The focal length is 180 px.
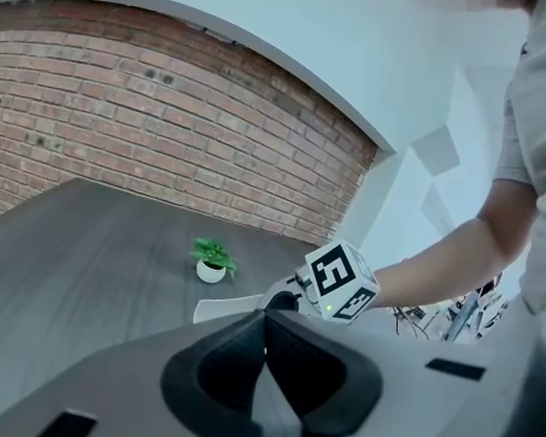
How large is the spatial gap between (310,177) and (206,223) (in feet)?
1.747

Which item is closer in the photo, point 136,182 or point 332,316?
point 332,316

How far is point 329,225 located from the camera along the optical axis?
105.0 centimetres

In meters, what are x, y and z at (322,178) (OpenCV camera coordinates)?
(0.253, -0.203, 0.908)

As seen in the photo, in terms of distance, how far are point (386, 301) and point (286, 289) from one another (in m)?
0.156

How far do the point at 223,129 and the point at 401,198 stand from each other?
982 mm

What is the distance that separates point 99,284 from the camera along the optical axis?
217 mm

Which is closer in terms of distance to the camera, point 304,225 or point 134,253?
point 134,253

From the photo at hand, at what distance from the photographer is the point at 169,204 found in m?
0.669

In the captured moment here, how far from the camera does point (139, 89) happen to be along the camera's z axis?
47.6 cm

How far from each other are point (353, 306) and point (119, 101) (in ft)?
2.877

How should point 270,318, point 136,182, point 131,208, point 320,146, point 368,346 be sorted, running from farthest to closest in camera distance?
point 320,146 → point 136,182 → point 131,208 → point 270,318 → point 368,346

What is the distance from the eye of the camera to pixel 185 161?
639 millimetres

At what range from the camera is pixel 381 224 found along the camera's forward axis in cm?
93.0

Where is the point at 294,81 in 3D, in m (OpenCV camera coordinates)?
(0.099, -0.584, 0.668)

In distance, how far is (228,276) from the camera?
42.4 centimetres

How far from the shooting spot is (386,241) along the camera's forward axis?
3.309 ft

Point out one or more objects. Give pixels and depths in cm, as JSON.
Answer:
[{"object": "case", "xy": [225, 305], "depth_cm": 28.3}]
